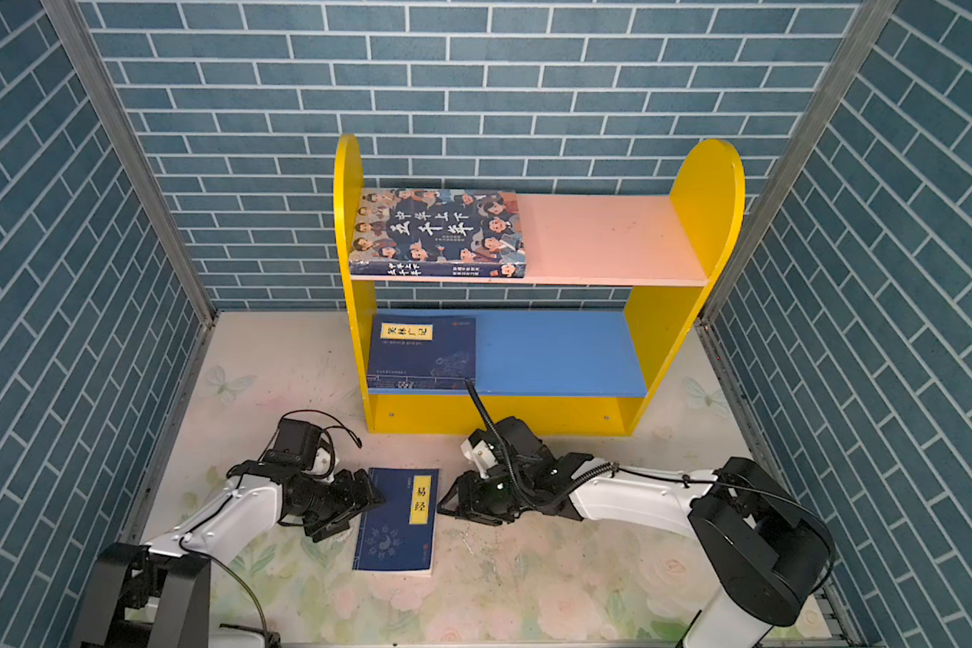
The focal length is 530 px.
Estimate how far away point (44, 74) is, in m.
0.772
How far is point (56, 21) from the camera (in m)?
0.793
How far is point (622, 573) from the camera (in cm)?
86.1
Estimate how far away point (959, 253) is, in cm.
67.3
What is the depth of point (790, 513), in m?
0.495
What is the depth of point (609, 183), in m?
1.033
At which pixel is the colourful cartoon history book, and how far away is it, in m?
(399, 232), 0.735 m
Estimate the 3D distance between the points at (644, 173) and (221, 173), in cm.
81.4
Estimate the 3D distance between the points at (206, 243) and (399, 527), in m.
0.733
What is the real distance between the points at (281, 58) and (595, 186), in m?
0.612
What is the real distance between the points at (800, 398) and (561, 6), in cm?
79.2
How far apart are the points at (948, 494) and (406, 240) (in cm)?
78.6
